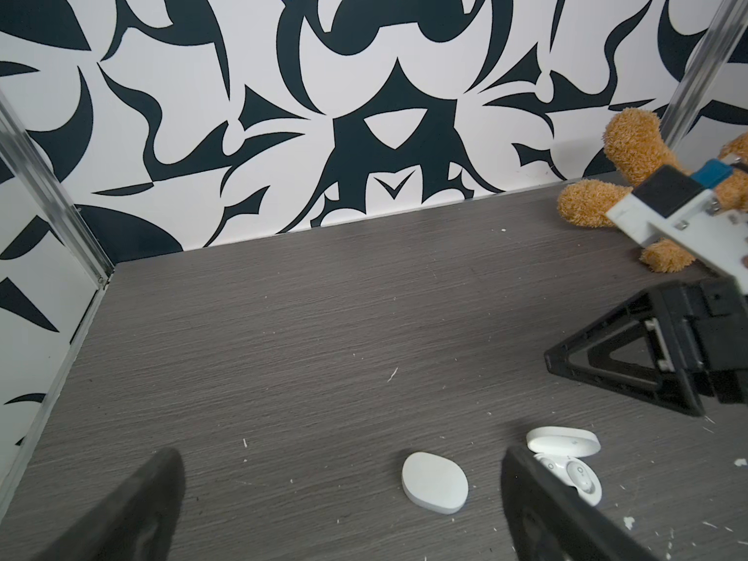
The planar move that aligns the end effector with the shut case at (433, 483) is 90mm right and 205mm down.
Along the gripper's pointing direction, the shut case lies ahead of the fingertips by 130mm.
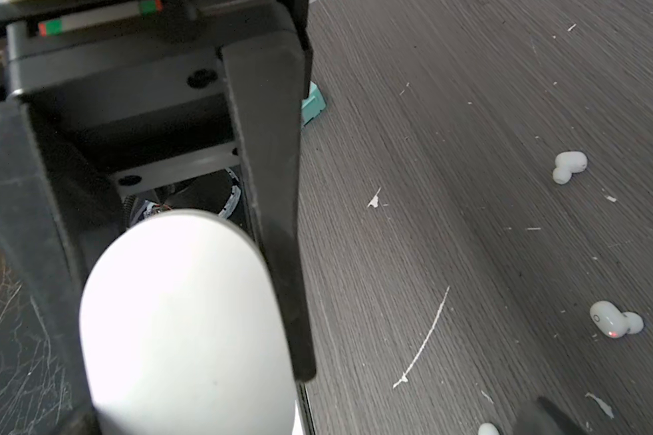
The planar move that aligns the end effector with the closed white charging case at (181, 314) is 25mm left and 23mm up.
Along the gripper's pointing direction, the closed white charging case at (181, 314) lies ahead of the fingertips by 6mm.
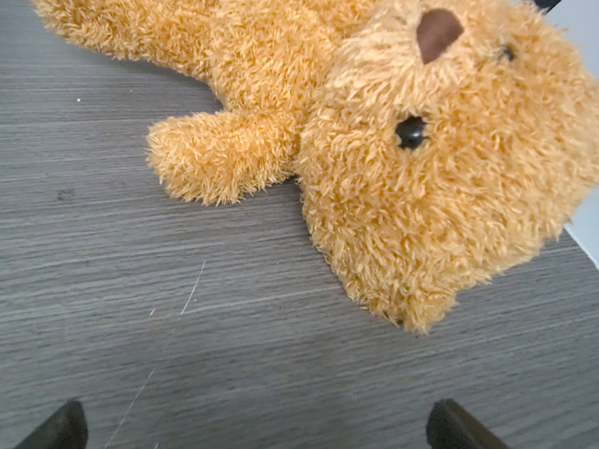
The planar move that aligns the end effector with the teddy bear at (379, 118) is 48mm right and 59mm up.
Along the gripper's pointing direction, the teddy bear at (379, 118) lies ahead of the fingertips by 76mm.
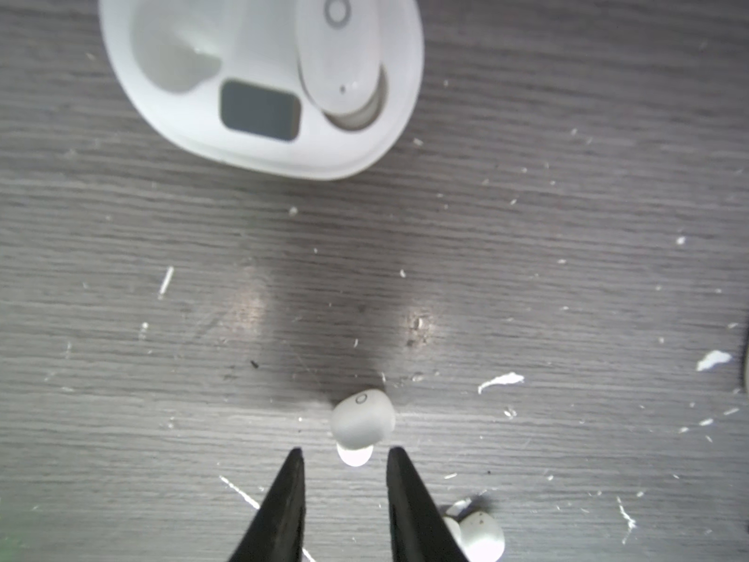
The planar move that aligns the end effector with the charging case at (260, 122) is 16mm left and 86mm up.
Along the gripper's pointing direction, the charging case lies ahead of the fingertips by 6mm.
